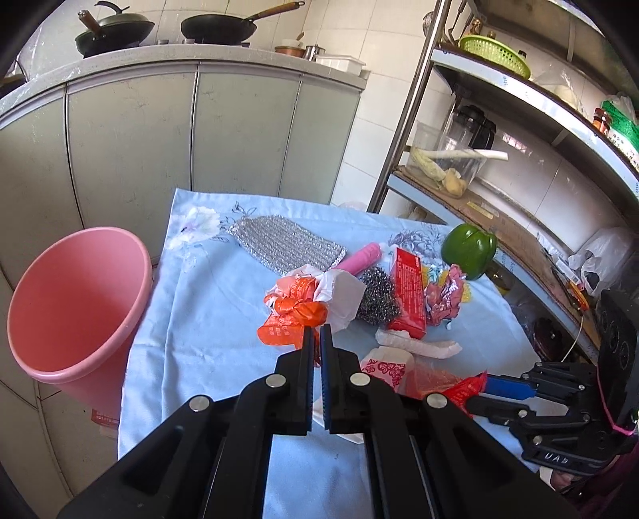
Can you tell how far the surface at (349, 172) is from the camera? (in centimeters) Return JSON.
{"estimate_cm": 119.3}

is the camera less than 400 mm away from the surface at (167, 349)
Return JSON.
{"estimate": true}

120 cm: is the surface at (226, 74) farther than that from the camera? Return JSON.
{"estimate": false}

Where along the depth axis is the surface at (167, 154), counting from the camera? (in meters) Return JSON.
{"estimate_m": 0.582}

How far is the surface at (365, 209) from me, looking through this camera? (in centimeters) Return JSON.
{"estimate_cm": 114.7}

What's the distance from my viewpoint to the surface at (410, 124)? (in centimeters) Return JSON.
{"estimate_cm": 53.1}

